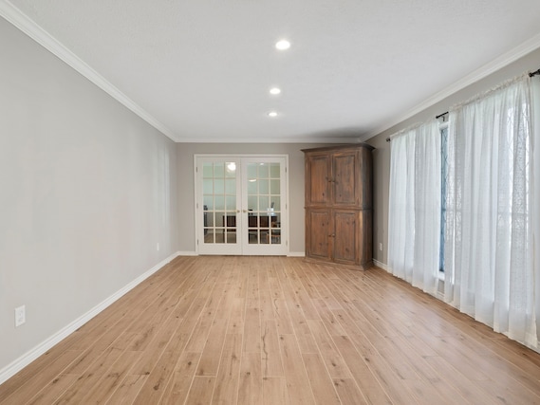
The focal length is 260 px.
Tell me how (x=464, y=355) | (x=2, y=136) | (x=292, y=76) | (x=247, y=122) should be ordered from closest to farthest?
1. (x=2, y=136)
2. (x=464, y=355)
3. (x=292, y=76)
4. (x=247, y=122)

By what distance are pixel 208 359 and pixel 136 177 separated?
261cm

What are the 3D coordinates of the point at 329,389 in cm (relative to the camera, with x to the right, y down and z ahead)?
(37, 117, 162)

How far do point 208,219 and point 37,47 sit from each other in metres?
3.84

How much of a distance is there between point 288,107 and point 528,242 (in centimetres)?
278

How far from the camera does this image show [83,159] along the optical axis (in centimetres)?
244

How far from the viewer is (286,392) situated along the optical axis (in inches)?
62.4

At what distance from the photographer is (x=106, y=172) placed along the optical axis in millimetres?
2804

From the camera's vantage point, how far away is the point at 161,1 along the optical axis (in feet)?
5.25

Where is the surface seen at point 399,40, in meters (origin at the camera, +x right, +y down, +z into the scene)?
(1.00, -1.26, 2.04)

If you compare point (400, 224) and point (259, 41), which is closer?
point (259, 41)

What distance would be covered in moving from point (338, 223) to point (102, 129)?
12.3 feet

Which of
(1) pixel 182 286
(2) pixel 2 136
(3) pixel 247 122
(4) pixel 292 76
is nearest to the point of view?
(2) pixel 2 136

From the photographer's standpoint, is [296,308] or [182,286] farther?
[182,286]

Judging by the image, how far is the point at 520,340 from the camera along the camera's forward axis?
2132 mm

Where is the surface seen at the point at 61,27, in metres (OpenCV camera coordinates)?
(-1.53, -1.28, 1.86)

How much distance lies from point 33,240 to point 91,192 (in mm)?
776

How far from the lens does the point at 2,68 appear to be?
1640 millimetres

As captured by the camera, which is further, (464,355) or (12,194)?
(464,355)

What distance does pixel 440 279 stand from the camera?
313 cm

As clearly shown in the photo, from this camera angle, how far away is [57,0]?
62.5 inches

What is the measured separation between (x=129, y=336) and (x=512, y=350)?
10.2ft

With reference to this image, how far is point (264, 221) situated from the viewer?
542cm
